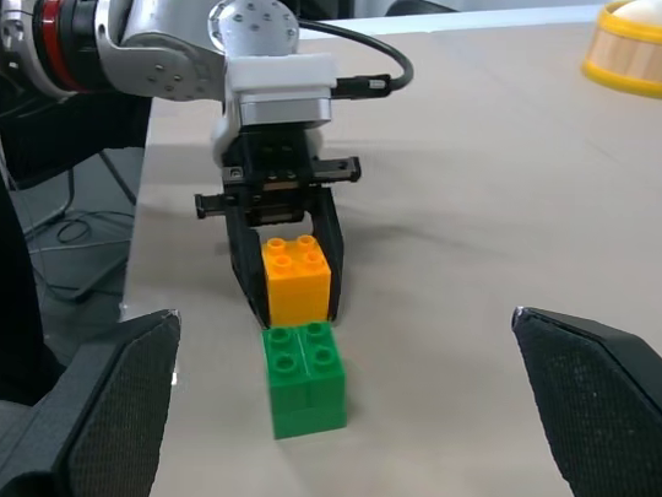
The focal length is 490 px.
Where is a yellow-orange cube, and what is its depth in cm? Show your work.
Position in the image: (298, 271)
Endpoints: (267, 284), (330, 276)
Size in the image = sqrt((330 - 267)**2 + (284 - 276)**2) = 64 px
Actual size ~ 3.1 cm
Distance = focal length * actual size / size in the image = 490 * 3.1 / 64 = 23.7 cm
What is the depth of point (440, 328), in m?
0.26
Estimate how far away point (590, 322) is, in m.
0.08
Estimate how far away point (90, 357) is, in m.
0.07
